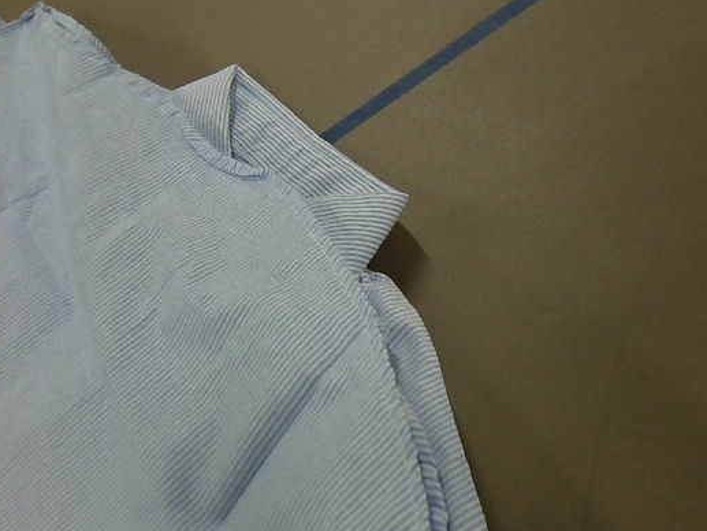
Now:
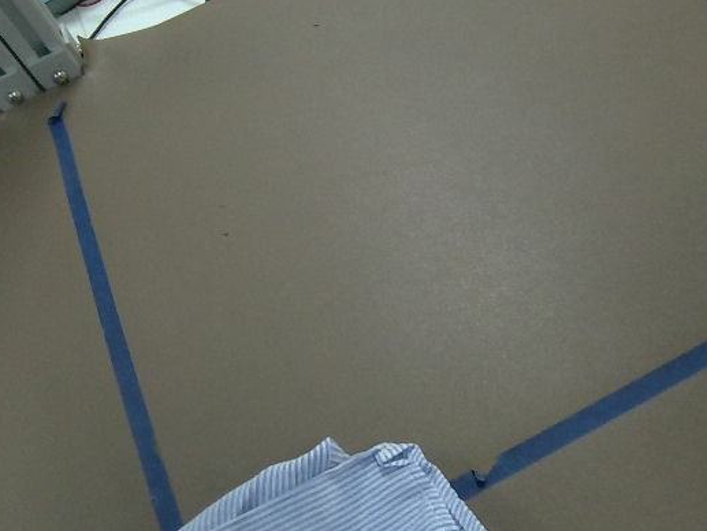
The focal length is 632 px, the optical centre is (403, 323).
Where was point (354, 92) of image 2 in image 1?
out of view
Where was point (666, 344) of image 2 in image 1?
[416, 52]
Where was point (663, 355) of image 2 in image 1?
[413, 60]
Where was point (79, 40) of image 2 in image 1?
out of view
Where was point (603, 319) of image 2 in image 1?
[370, 42]
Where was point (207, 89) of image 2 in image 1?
out of view
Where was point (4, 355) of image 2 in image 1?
out of view
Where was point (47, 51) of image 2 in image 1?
out of view
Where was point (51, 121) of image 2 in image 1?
out of view
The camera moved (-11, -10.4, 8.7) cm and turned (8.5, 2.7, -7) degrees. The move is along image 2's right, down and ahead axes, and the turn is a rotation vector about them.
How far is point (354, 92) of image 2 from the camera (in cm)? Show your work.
Same point in image 1: out of view, so can't triangulate
Estimated depth ≈ 39.1 cm
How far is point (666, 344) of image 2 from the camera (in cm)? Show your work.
Same point in image 1: (416, 52)
Lens distortion: small
Without the rotation = (416, 52) rotated by (-8.5, -2.7, 7) degrees = (412, 159)
Parallax in x = 412 - 666 = -254 px
Pixels from centre = 412 - 403 = 9 px
Depth = (focal length · move right - pixels from centre · move ahead) / parallax = (632 · (-11) - 9 · 8.7) / (-254) = (-6952 - 78.3) / (-254) = -7030.3 / (-254) = 27.7 cm
